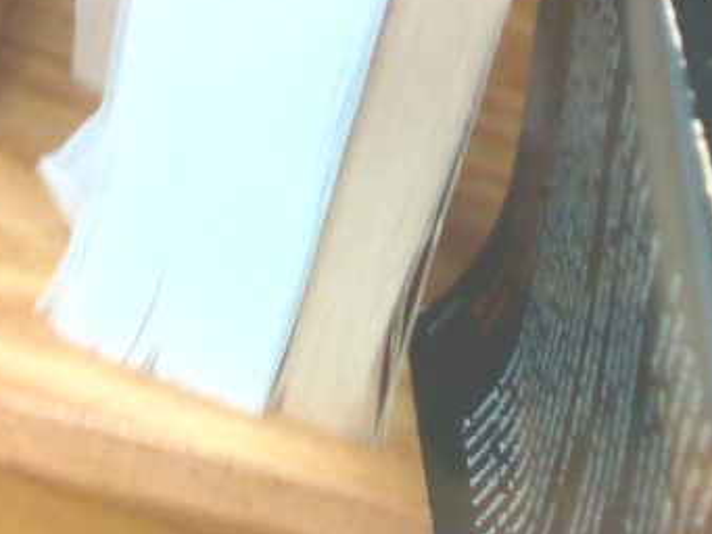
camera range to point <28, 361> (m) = 0.24
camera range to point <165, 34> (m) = 0.19
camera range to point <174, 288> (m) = 0.23
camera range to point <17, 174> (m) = 0.27
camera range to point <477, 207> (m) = 0.32
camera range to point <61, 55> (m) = 0.30
